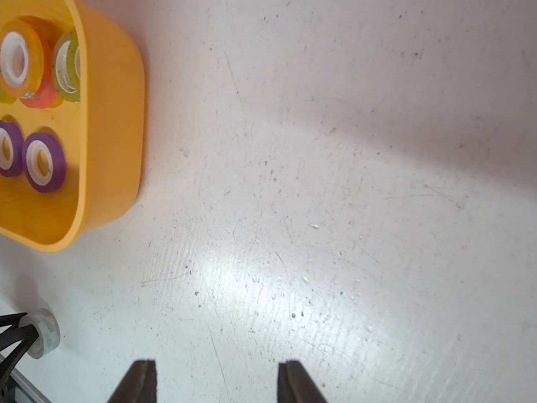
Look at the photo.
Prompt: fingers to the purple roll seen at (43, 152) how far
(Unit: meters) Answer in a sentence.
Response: Measured at the fingertips, my distance to the purple roll seen at (43, 152) is 0.284 metres.

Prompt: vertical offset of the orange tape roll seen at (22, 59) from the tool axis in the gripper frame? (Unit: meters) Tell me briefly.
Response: It's 0.074 metres up in the gripper's frame.

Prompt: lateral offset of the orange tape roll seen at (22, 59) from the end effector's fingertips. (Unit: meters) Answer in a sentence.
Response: The off-center distance of the orange tape roll seen at (22, 59) from the gripper centerline is 0.172 metres to the left.

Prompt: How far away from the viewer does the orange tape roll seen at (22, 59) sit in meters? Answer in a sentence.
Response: The estimated depth of the orange tape roll seen at (22, 59) from the camera is 0.256 metres.

